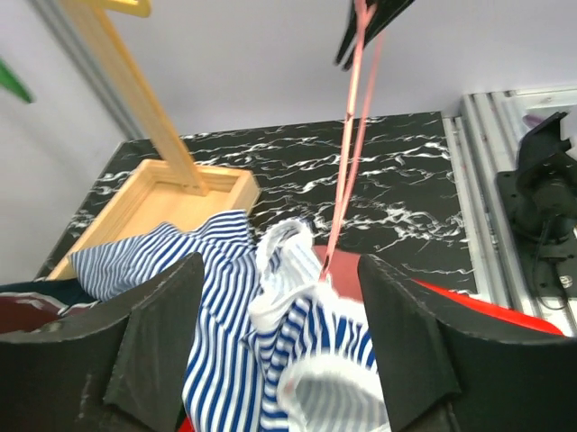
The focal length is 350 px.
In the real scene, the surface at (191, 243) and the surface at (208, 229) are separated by 5.5 centimetres, point to point.
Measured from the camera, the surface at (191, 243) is 46.0 centimetres away.
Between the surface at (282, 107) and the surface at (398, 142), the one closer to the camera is the surface at (398, 142).
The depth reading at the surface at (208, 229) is 51.1 centimetres.
